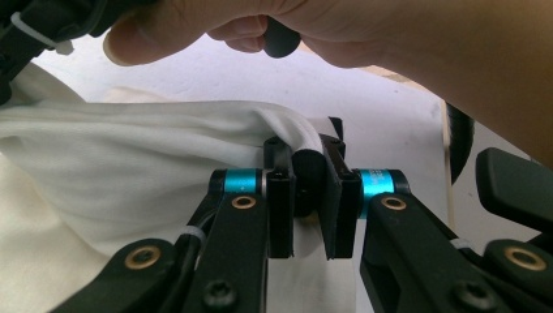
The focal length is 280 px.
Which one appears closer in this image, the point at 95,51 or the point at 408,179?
the point at 408,179

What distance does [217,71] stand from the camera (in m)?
0.263

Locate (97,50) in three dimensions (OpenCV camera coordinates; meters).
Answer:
(-0.164, -0.097, 0.258)

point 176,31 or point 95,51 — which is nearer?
point 176,31

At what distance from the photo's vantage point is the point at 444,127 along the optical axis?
0.822 feet

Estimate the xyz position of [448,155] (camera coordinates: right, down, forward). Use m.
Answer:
(0.142, 0.000, 0.231)

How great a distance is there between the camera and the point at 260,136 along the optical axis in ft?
0.365

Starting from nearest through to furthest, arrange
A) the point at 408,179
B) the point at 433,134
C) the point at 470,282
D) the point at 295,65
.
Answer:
the point at 470,282 → the point at 408,179 → the point at 433,134 → the point at 295,65

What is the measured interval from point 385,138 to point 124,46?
0.648 feet

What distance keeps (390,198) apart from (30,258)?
0.579 ft

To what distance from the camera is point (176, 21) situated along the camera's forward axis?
0.094m

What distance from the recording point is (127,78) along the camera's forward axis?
0.241m

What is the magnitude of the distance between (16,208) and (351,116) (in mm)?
233

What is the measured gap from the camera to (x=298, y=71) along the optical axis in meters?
0.268

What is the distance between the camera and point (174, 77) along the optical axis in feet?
0.821

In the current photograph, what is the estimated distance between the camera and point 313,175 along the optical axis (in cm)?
9.2

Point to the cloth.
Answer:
[131,157]

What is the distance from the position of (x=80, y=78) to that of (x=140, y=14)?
0.591 ft
